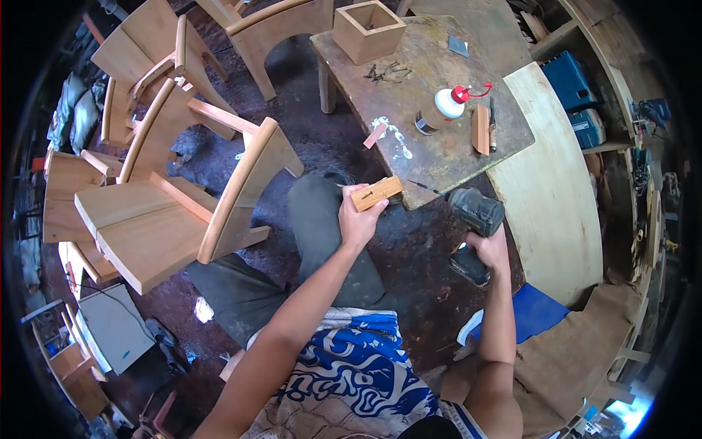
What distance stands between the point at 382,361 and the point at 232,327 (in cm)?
39.0

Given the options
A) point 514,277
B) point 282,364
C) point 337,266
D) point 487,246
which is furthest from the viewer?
point 514,277

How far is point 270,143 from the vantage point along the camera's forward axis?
48.7 cm

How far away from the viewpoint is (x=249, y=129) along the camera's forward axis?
1.859 feet

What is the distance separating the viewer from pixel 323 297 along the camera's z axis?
0.38 metres

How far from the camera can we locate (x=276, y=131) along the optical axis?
47.5cm

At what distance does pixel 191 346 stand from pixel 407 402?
1.56 metres

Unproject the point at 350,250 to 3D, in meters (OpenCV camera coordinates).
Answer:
(-0.005, 0.039, 0.444)

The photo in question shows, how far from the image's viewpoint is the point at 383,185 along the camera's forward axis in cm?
49.3

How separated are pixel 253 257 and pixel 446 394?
138.6 centimetres

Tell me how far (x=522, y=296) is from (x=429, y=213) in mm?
907

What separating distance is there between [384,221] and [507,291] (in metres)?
0.73

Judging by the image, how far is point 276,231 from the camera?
3.442 feet

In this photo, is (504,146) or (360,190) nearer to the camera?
(360,190)

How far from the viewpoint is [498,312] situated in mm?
336

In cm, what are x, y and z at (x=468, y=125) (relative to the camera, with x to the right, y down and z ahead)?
(34.2, -31.2, 55.3)

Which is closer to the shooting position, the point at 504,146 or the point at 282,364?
the point at 282,364

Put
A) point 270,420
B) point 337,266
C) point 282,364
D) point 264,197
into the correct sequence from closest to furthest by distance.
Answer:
point 270,420
point 282,364
point 337,266
point 264,197

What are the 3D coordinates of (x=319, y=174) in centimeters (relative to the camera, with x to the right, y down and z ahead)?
(-15.9, -26.4, 102.9)

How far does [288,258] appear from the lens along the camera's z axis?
1.08 meters

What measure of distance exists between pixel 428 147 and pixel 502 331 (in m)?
0.47

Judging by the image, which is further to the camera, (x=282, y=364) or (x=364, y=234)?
(x=364, y=234)

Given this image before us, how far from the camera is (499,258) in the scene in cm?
33.7
